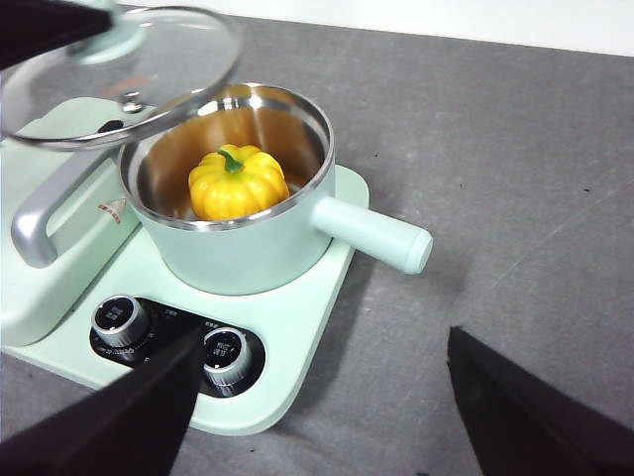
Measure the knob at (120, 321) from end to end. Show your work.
Physical size ≈ 3.7 cm
Opposite edges: (105, 300), (135, 342)
Size in pixels = √((135 − 105)² + (342 − 300)²) = 52 px
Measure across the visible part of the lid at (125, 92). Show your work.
Physical size ≈ 6.5 cm
Opposite edges: (95, 36), (149, 135)
Size in pixels = √((149 − 95)² + (135 − 36)²) = 113 px
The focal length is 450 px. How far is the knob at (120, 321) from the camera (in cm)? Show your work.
Distance = focal length × physical size / size in pixels = 450 × 3.7 / 52 = 32.0 cm
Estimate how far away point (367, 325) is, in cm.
38.4
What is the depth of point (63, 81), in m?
0.281
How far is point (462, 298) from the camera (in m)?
0.396
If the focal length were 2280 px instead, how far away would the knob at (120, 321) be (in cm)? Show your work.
Distance = focal length × physical size / size in pixels = 2280 × 3.7 / 52 = 162.2 cm
